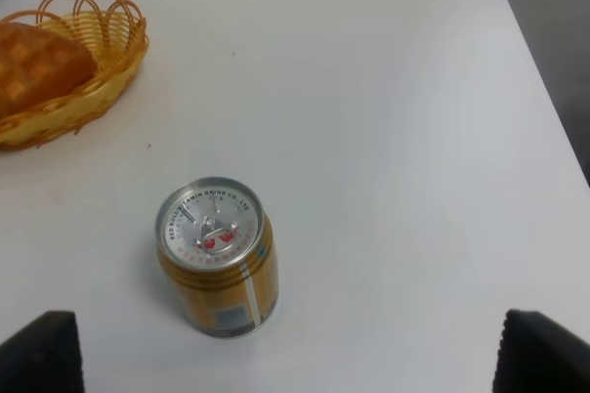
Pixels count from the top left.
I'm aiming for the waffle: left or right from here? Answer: left
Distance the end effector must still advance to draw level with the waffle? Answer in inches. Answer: 14.1 inches
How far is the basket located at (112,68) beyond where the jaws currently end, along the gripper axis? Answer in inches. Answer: 14.2 inches
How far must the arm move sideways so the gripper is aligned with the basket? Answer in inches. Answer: left: 4.6 inches
